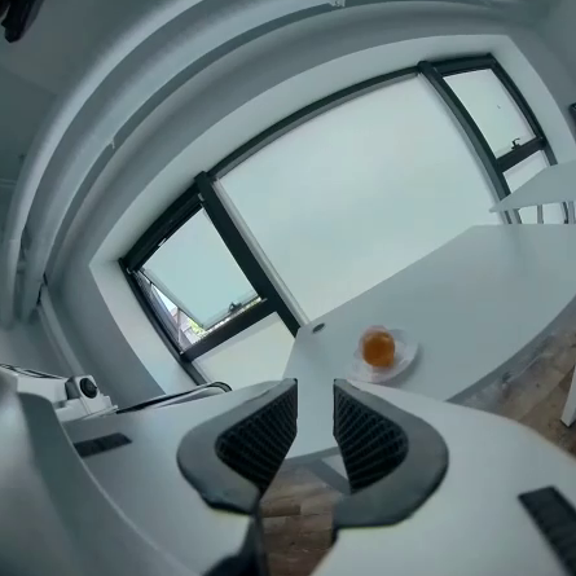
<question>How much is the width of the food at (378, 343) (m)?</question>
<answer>0.060 metres</answer>
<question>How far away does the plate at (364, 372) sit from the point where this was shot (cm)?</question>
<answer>That's 35.4 centimetres.</answer>
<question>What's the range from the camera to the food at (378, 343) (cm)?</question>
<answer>Looks like 33.8 centimetres.</answer>
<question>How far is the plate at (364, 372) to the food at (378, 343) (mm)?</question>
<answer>Around 69 millimetres.</answer>
